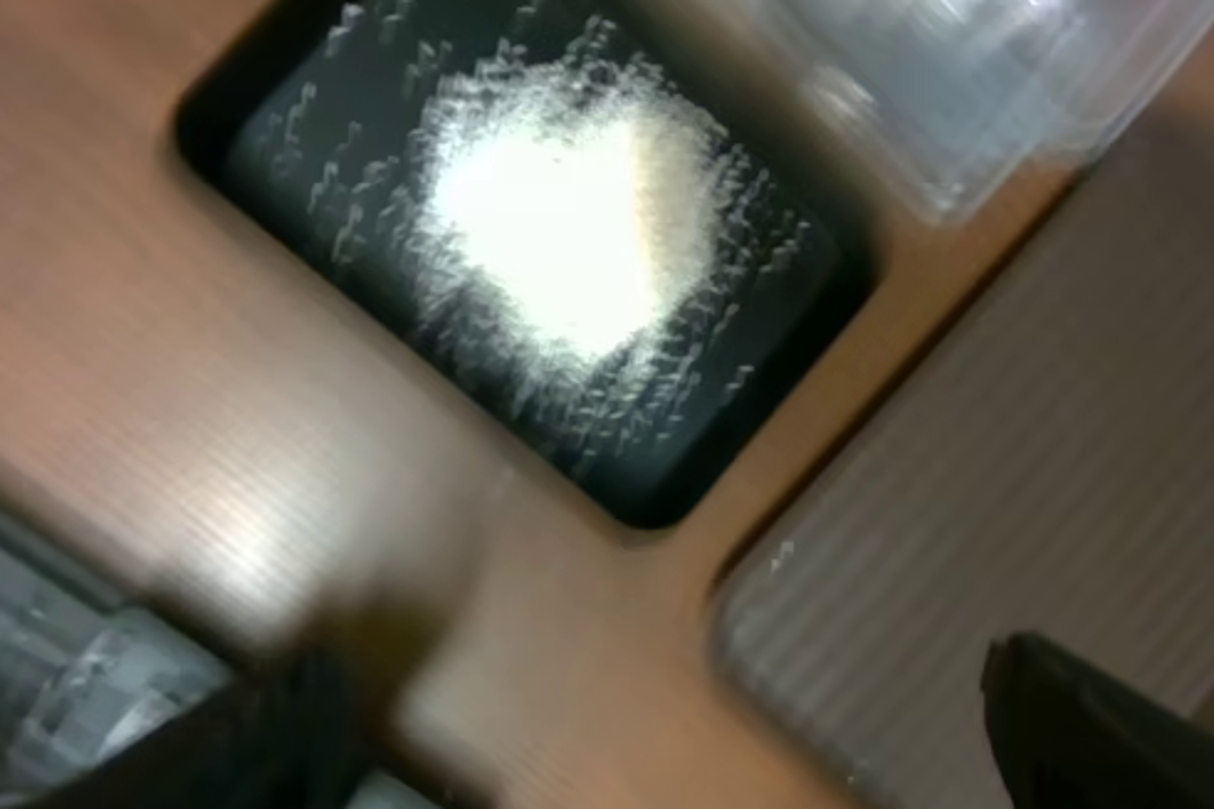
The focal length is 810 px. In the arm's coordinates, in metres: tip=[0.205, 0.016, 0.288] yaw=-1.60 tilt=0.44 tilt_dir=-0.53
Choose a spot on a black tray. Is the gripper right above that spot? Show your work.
Black tray: pixel (300, 110)
Spot straight below the gripper: (521, 416)
Gap right in the image ~ -0.098 m
Gap up in the image ~ 0.138 m
Image right, in the arm's axes = (cos(yaw), sin(yaw)) = (cos(-1.60), sin(-1.60)) = (-0.029, -1.000)
Image up, in the arm's axes = (-sin(yaw), cos(yaw)) = (1.000, -0.029)
Move = gap right * image right + gap up * image up = -0.098 * (-0.029, -1.000) + 0.138 * (1.000, -0.029) = (0.141, 0.094) m
Goal = tip + move = (0.205, 0.016) + (0.141, 0.094) = (0.346, 0.110) m
Length of the move = sqrt(0.141**2 + 0.094**2) = 0.169 m
Lined up (within 0.02 m)? 0.169 >= 0.02, so no
